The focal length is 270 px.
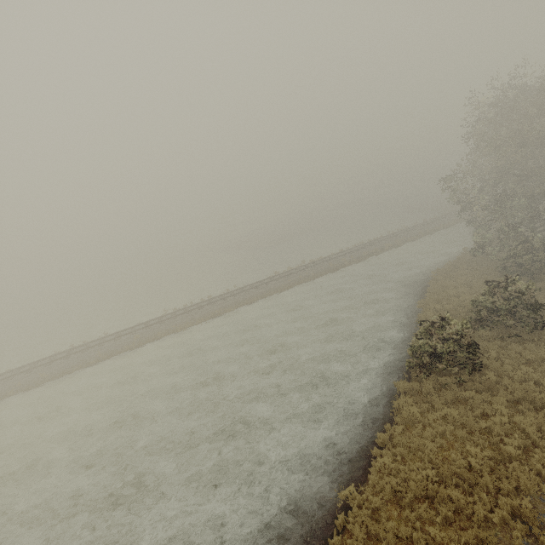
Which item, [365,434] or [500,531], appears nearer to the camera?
[500,531]

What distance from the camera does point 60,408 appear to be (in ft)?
64.3

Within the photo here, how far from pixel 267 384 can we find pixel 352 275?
780 inches

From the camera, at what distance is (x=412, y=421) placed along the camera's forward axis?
11312mm

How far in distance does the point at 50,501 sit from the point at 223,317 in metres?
18.3

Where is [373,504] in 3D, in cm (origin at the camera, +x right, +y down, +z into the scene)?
(321, 738, 867)

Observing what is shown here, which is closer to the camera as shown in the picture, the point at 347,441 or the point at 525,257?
the point at 347,441

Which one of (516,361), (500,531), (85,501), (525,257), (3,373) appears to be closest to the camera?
(500,531)

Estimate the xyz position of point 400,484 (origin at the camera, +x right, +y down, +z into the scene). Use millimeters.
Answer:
(4189, 6944, 8906)

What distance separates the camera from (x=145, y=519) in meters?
10.4

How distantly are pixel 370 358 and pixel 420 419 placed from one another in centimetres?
529

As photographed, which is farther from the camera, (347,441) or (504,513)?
(347,441)

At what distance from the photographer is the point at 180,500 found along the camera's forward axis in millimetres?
10812

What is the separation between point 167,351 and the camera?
958 inches

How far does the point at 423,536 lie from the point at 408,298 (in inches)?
703

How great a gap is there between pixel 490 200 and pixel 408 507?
27044mm

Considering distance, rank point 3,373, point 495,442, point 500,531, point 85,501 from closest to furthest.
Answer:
1. point 500,531
2. point 495,442
3. point 85,501
4. point 3,373

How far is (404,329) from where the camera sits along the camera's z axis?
61.2ft

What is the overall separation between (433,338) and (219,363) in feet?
46.4

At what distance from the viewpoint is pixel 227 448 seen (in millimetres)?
12680

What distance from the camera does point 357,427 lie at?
1202 centimetres

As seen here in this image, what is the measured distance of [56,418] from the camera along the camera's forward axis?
60.6ft
